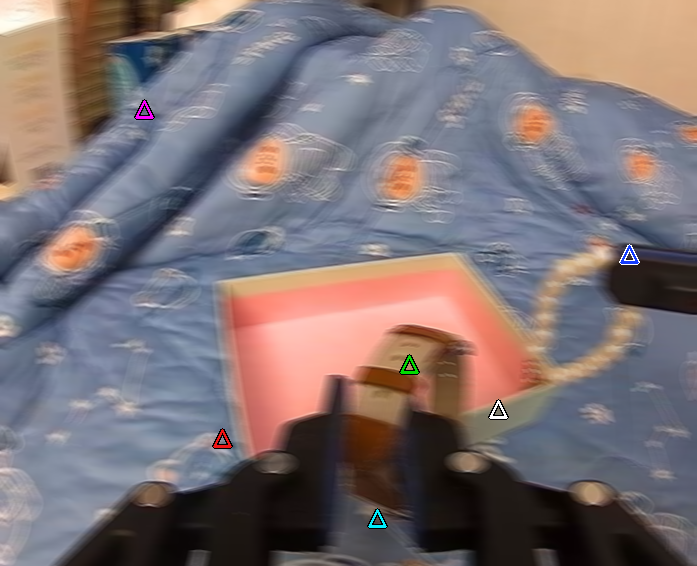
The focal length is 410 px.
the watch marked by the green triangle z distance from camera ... 10.7 cm
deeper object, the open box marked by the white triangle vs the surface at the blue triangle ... the open box marked by the white triangle
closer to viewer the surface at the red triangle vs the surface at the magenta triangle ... the surface at the red triangle
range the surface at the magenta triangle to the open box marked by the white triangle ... 46.5 cm
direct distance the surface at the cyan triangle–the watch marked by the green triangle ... 14.8 cm
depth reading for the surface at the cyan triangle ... 20.3 cm
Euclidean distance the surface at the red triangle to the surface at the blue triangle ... 24.2 cm
